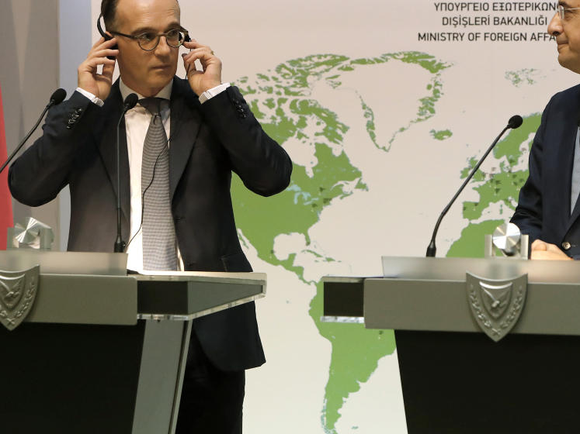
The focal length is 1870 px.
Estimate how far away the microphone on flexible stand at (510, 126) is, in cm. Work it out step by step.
Edges: (516, 114), (426, 252)
Actual size across the view ≈ 39.9 cm
Size in the image = √((516 - 426)² + (252 - 114)²) = 165 px
Depth = focal length · actual size / size in the image = 1870 · 39.9 / 165 = 452.2 cm
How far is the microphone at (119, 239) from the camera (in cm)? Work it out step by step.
Edges: (129, 93), (116, 253)
Actual size across the view ≈ 39.6 cm
Size in the image = √((129 - 116)² + (253 - 93)²) = 161 px
Depth = focal length · actual size / size in the image = 1870 · 39.6 / 161 = 460.0 cm
